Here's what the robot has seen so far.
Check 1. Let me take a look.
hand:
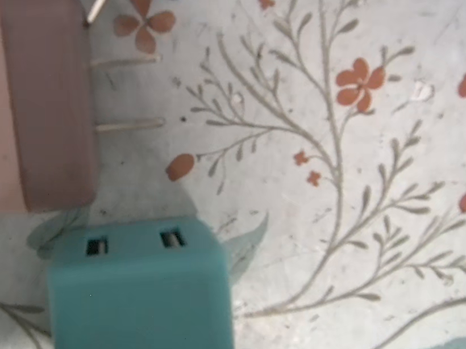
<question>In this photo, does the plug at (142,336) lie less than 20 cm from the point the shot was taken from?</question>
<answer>yes</answer>
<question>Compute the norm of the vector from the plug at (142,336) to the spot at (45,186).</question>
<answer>3.6 cm</answer>
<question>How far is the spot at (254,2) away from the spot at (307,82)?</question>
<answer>2.4 cm</answer>
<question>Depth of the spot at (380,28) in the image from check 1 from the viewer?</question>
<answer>11.1 cm</answer>
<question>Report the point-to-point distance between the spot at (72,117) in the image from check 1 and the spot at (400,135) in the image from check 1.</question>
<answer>8.9 cm</answer>
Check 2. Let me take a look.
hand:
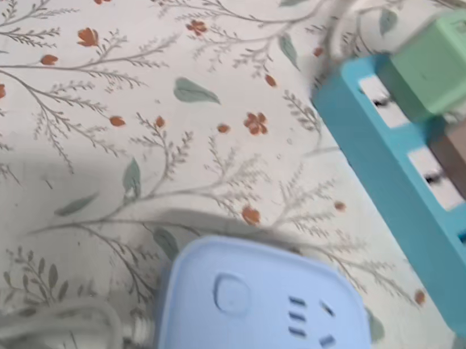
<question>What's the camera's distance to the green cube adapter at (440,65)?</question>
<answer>24.5 cm</answer>
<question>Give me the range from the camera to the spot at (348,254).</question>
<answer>25.8 cm</answer>
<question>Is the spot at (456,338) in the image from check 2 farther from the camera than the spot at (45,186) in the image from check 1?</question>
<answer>yes</answer>
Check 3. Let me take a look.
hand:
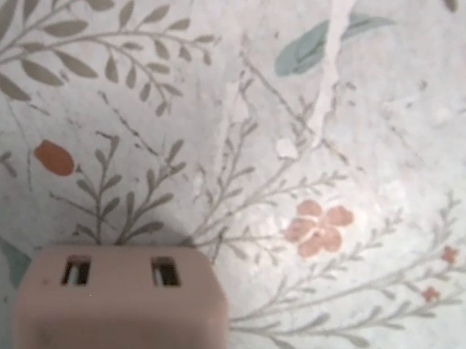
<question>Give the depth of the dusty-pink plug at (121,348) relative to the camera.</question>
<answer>6.7 cm</answer>
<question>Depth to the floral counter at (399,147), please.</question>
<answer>9.8 cm</answer>
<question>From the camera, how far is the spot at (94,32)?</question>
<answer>7.5 cm</answer>
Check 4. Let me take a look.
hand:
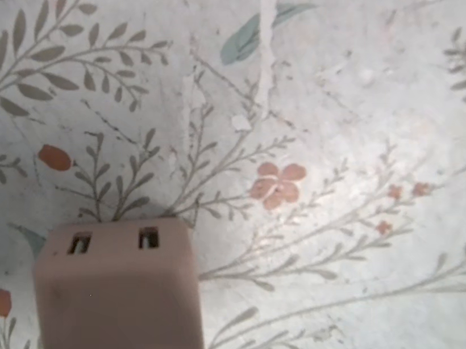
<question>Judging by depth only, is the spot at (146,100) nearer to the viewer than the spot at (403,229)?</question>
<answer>yes</answer>
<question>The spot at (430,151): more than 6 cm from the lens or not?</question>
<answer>yes</answer>
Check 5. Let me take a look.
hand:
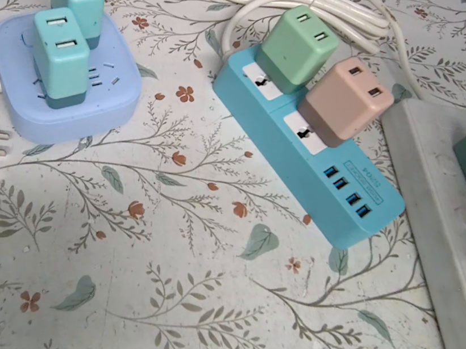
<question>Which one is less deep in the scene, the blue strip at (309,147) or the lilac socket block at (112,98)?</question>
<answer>the lilac socket block</answer>
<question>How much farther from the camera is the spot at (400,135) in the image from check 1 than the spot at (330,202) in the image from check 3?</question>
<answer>2.2 cm</answer>
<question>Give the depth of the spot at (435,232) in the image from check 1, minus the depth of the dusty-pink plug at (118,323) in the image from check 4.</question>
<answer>4.1 cm</answer>
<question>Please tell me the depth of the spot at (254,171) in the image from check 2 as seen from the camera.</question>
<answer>25.5 cm</answer>
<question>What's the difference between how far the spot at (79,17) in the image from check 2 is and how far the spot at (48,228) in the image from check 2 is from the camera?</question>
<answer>5.7 cm</answer>
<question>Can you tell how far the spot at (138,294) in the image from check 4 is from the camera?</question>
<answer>8.9 cm</answer>
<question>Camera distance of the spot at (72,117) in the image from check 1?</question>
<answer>6.8 cm</answer>
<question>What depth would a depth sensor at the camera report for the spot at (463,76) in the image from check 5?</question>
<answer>48.1 cm</answer>
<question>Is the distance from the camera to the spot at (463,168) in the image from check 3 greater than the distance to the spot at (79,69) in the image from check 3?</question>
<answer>yes</answer>
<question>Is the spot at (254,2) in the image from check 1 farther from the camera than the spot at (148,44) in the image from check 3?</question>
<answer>yes</answer>
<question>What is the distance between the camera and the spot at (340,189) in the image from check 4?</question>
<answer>11.9 cm</answer>
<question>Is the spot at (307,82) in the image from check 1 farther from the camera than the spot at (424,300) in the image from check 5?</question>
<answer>no</answer>
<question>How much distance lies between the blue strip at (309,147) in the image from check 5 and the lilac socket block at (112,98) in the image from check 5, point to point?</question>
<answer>14.7 cm</answer>
